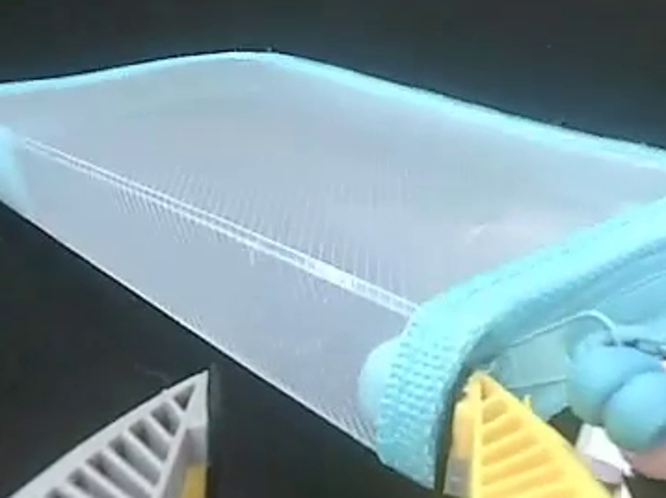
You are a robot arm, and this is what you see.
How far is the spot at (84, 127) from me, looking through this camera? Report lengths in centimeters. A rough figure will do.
It's roughly 25 cm from the lens.
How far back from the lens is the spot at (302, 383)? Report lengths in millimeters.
Looks like 165 mm.
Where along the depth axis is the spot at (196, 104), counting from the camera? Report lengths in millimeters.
The camera is 283 mm from the spot at (196, 104).
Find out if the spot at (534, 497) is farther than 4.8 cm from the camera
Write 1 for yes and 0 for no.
1
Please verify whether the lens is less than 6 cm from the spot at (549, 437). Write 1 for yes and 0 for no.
0
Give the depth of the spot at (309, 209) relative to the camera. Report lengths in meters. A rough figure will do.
It's 0.21 m away.
